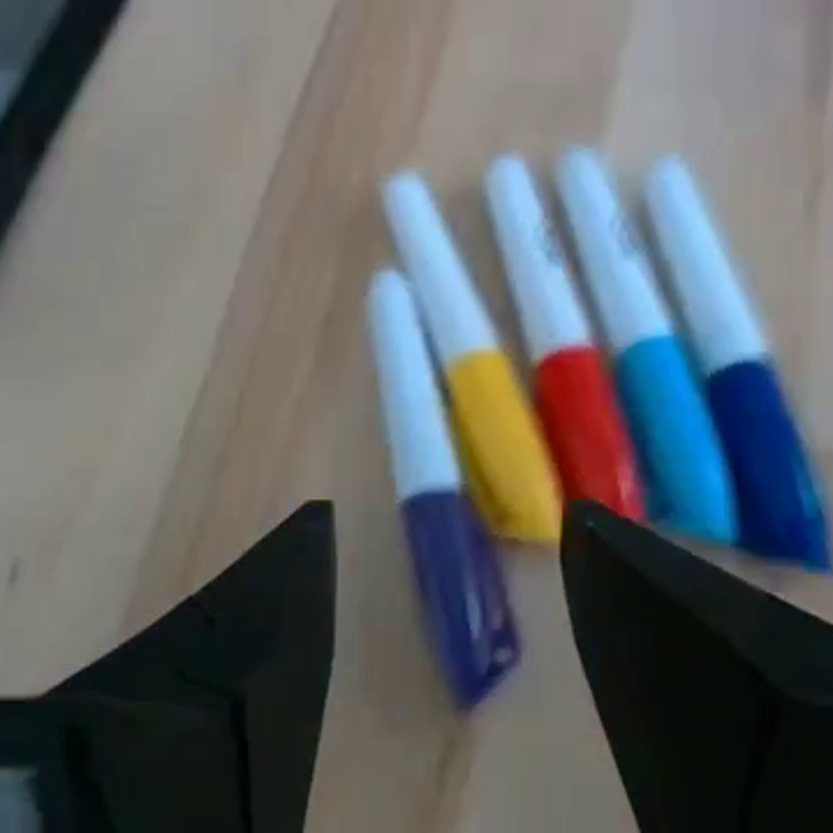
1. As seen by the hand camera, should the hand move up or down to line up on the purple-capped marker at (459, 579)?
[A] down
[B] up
A
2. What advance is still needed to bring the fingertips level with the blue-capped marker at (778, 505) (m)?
0.02 metres
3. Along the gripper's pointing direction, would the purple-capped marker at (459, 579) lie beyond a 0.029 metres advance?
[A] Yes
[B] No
B
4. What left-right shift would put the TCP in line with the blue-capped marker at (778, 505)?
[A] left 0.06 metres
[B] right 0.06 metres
B
